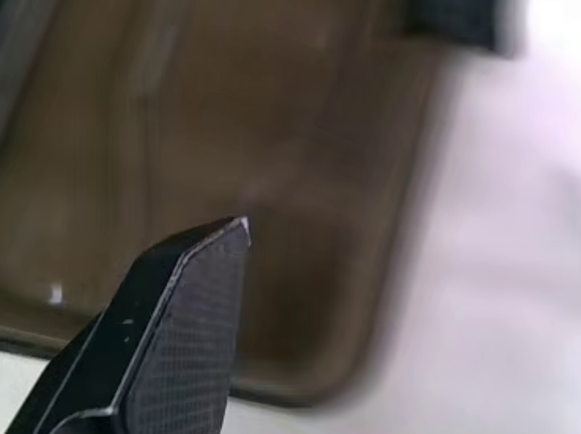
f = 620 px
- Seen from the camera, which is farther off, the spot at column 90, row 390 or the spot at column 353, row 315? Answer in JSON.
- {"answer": "spot at column 353, row 315"}
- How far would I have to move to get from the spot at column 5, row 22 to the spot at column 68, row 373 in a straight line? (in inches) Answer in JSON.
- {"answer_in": 3.1}
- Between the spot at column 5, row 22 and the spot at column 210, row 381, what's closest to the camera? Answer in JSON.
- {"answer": "spot at column 210, row 381"}
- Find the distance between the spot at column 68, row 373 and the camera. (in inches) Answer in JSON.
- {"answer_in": 2.5}
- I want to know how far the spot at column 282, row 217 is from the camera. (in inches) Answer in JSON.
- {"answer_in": 5.0}
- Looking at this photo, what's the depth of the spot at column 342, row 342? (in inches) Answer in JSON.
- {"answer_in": 4.9}
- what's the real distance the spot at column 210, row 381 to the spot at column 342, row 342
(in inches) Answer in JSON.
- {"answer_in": 1.9}
